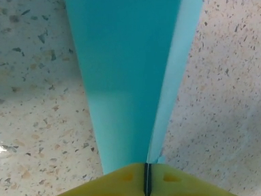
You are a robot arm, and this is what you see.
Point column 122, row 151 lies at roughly 148 mm from the camera.
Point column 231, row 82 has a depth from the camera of 203 mm.
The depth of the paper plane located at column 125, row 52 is 128 mm.
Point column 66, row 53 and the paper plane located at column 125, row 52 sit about 28 mm from each other.
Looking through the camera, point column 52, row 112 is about 124 mm away.
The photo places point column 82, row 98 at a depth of 130 mm.
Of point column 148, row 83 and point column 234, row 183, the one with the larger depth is point column 234, row 183.
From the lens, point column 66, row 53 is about 116 mm away.
